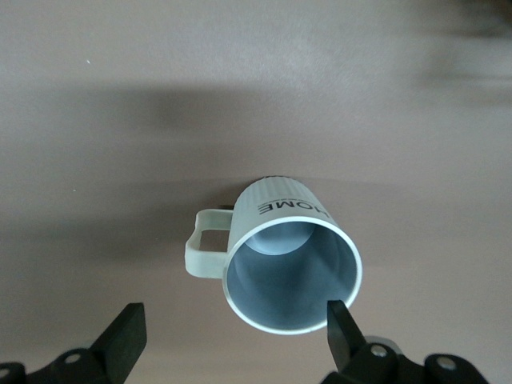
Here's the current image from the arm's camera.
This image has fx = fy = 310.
The gripper's remaining advance to be level with the handle @ (202, 263) is 31 mm.
With the gripper as reference, the cup @ (290, 260) sits to the right.
Relative to my fingers, the handle @ (202, 263) is on my left.
The cup @ (290, 260) is at a depth of 267 mm.
